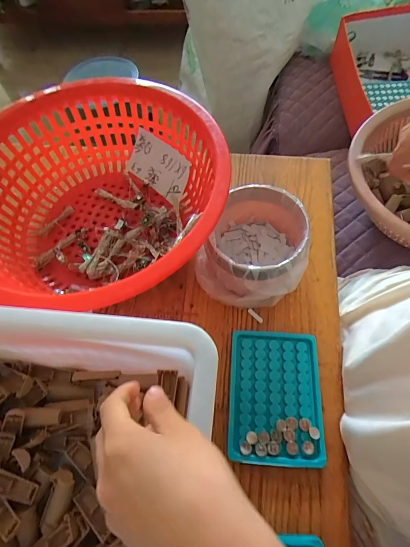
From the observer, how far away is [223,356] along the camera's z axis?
382 mm

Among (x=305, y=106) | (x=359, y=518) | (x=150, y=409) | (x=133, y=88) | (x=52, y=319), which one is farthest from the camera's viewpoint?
(x=305, y=106)

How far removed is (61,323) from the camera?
0.937ft

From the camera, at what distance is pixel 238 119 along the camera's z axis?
2.714 feet

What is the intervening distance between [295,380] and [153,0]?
5.350 feet

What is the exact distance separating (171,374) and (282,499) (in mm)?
162

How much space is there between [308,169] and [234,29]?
37.0 centimetres

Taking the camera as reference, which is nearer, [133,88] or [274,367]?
[274,367]

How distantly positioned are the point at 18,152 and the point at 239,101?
53.9 centimetres

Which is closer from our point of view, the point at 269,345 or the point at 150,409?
the point at 150,409

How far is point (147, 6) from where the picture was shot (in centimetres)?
137.1

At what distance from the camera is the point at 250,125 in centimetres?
84.8

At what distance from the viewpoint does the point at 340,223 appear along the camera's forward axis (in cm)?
57.5

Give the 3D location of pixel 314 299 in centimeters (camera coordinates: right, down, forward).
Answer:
(13.9, 3.3, 41.0)

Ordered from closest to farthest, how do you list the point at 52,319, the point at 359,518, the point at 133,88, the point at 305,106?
the point at 52,319 → the point at 359,518 → the point at 133,88 → the point at 305,106

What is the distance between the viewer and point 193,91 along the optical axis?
3.125ft

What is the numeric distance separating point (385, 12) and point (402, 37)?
61 millimetres

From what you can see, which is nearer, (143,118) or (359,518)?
(359,518)

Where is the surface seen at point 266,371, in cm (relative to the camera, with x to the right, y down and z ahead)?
(6.9, 10.9, 36.2)

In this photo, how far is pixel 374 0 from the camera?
66.6 centimetres

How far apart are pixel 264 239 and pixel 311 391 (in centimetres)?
19.2

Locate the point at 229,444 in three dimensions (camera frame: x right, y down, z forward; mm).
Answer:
(25, 174, 329)

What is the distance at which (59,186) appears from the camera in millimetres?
495
